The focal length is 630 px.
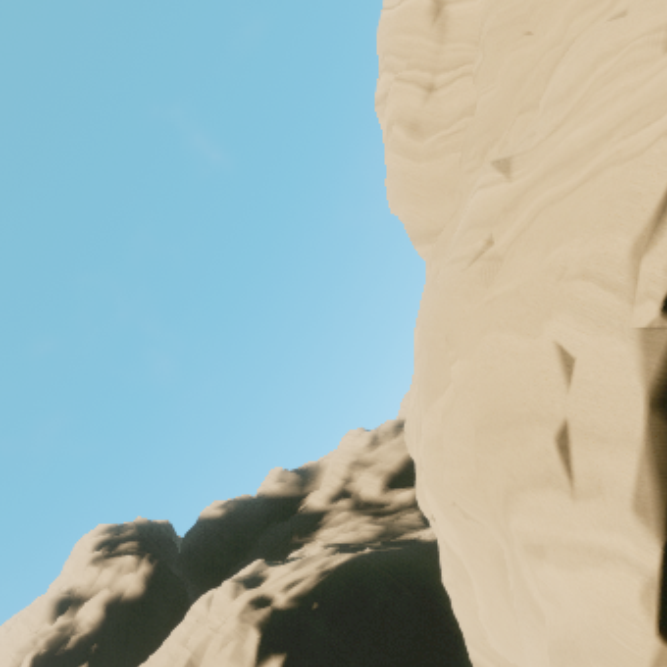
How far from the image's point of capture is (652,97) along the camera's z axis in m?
10.7

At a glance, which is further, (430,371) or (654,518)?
(430,371)

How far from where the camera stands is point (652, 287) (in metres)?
9.75

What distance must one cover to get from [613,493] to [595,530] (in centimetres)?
73

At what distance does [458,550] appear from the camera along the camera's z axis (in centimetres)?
1629

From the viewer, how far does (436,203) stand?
23453 millimetres

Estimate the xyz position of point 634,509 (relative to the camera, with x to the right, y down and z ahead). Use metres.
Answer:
(4.54, 2.71, 9.31)

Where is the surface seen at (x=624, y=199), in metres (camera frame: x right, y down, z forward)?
(4.35, -1.89, 10.05)

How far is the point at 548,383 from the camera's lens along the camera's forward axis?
423 inches

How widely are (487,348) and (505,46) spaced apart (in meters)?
11.4

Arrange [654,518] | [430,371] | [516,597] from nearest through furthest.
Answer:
1. [654,518]
2. [516,597]
3. [430,371]

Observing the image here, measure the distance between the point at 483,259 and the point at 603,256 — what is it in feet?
11.1

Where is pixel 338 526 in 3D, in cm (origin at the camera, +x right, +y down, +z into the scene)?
(60, 2386, 7356)

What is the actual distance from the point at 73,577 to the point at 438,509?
7185 cm

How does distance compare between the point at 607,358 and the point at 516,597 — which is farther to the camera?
the point at 516,597

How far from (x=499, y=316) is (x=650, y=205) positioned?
304 cm

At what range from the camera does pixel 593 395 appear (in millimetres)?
10164

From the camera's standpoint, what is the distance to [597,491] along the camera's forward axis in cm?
976

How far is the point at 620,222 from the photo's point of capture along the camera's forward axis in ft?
32.9

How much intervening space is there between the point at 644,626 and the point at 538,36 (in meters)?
15.3

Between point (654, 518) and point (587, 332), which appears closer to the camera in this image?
point (654, 518)

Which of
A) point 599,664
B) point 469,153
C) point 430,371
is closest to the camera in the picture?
point 599,664

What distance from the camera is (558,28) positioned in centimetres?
1760
